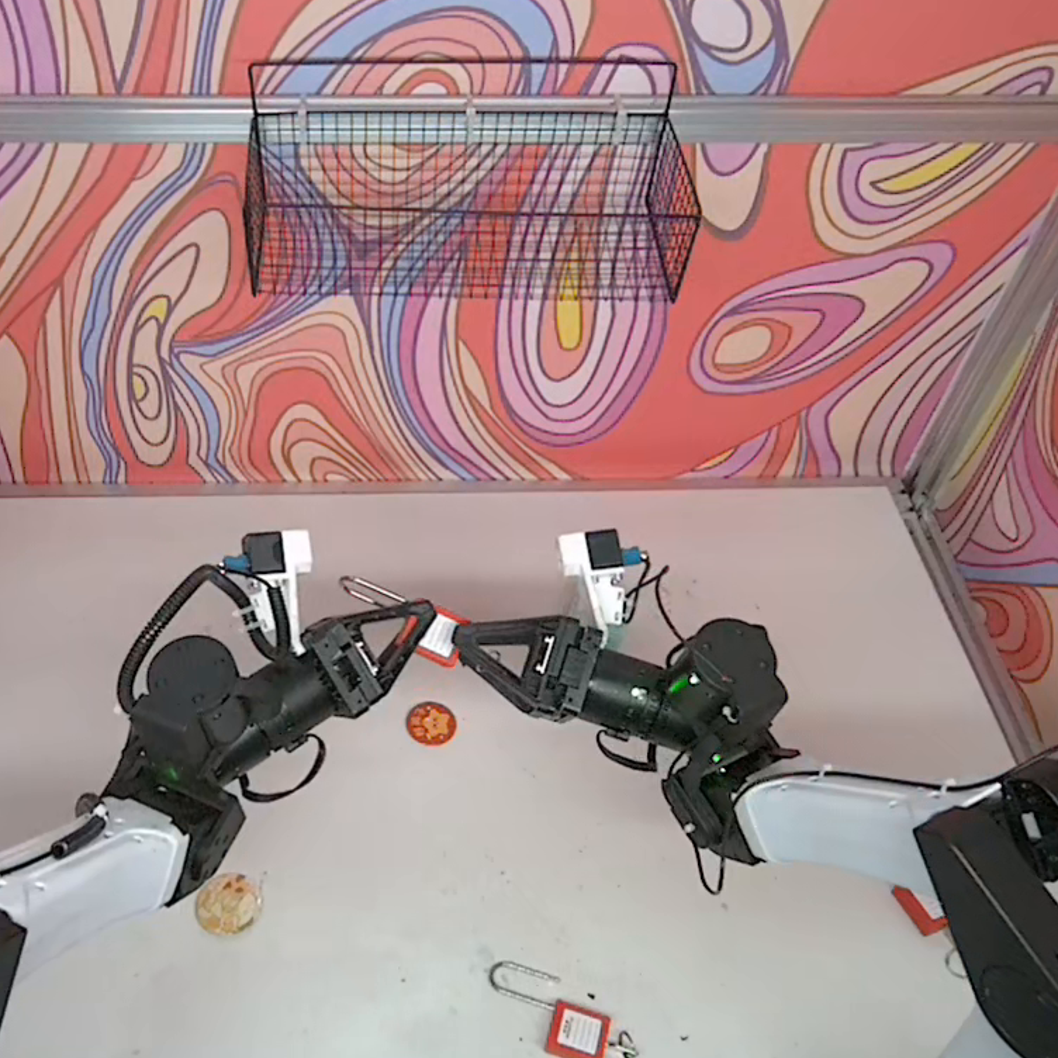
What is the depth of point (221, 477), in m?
1.264
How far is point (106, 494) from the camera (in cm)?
126.5
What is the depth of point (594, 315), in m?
1.123
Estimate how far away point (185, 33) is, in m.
0.895
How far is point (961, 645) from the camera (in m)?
1.110
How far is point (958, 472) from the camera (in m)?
1.235
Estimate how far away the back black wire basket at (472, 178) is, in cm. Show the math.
Edge pixels: (472, 59), (472, 298)
Real size ≈ 23.7 cm
Size in the image = 298 - 59 = 239 px
Focal length ≈ 1030 px
Depth = focal length · real size / size in the image = 1030 · 23.7 / 239 = 102.1 cm
